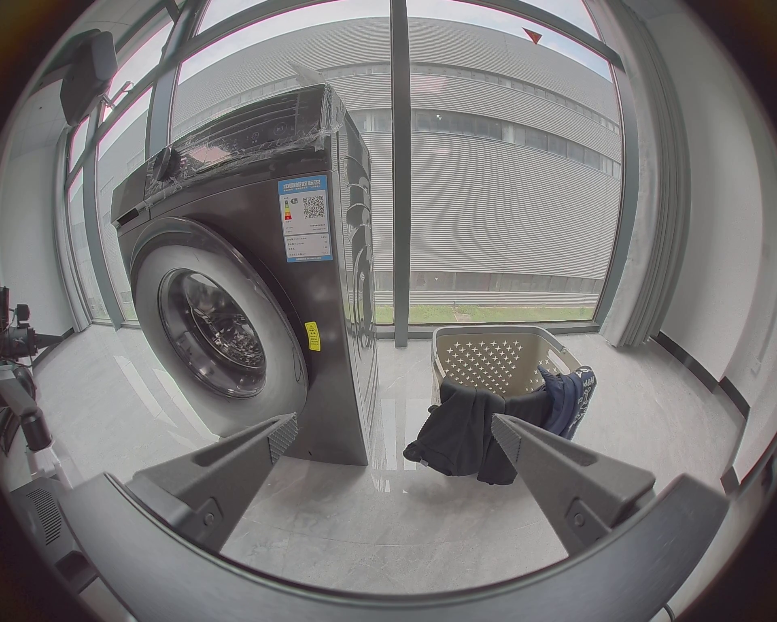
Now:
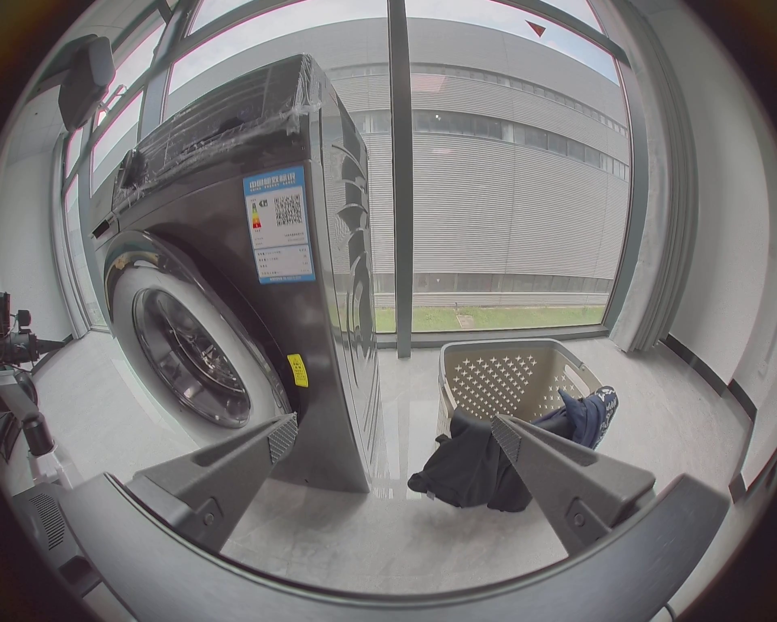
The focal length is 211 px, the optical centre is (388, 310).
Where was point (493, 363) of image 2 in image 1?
[482, 347]
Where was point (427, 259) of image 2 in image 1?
[425, 258]
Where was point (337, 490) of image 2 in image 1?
[338, 464]
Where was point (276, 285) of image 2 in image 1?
[300, 263]
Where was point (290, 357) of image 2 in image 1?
[308, 325]
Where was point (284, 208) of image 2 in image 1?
[310, 205]
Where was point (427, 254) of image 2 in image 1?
[425, 252]
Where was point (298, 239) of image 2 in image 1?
[321, 229]
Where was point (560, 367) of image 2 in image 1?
[544, 352]
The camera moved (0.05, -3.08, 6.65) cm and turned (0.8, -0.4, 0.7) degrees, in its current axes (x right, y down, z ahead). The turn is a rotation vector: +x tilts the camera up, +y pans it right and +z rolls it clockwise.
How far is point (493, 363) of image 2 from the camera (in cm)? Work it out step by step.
Same point in image 1: (482, 347)
Lens distortion: too large to triangulate
Depth ≈ 54.7 cm
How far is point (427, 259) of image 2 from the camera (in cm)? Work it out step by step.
Same point in image 1: (425, 258)
Lens distortion: small
With the camera's turn undone = (425, 258) rotated by (-0.8, 0.4, -0.7) degrees = (426, 261)
Disparity in y = 261 − 259 = 2 px, too small to triangulate
Depth ≈ 98.8 cm
